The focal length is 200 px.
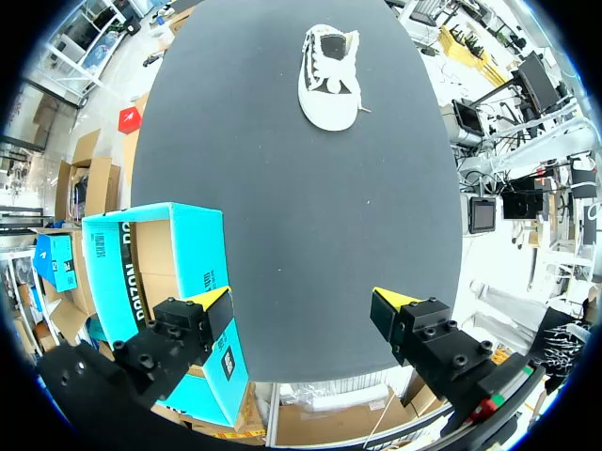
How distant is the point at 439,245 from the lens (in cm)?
32.1

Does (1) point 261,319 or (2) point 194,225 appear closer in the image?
(2) point 194,225

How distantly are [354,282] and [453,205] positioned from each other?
0.858 ft

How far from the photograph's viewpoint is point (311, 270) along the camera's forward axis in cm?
31.4

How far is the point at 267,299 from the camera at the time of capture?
312mm

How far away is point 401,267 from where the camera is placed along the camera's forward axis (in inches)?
12.54

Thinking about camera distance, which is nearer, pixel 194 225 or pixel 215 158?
pixel 194 225

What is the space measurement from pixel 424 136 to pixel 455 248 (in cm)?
23.9

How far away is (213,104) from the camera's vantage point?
1.005 feet

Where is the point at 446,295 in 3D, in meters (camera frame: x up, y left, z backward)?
(-0.162, -0.307, -0.323)

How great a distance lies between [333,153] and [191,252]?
256mm

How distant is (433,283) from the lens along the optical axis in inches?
12.65

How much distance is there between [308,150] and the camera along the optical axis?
312 mm

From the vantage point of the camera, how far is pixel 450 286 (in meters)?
0.323

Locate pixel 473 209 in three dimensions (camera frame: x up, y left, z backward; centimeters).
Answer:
(5.8, -88.2, -74.6)

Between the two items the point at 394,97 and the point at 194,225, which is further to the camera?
the point at 394,97

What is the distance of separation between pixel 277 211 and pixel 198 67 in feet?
1.284

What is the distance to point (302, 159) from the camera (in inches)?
12.27

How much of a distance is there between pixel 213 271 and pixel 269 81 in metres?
0.347

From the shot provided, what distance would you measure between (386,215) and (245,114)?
0.303m

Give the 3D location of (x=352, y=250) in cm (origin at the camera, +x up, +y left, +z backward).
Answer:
(-4.9, -8.0, -31.6)
